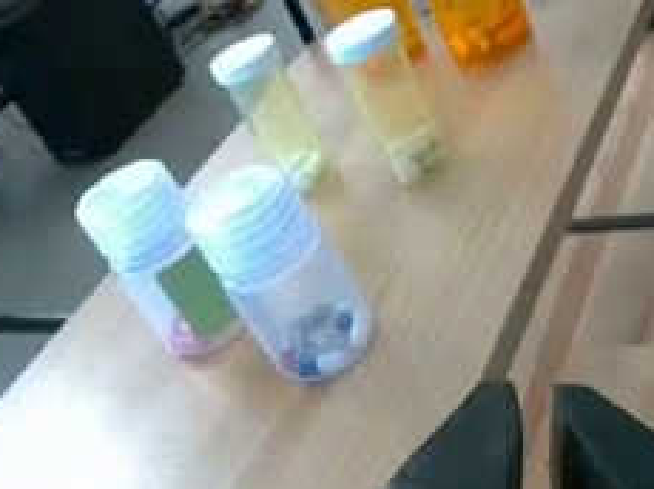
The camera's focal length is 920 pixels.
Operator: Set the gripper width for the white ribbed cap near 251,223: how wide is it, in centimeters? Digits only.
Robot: 3.0
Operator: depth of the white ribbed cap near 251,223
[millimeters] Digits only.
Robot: 251
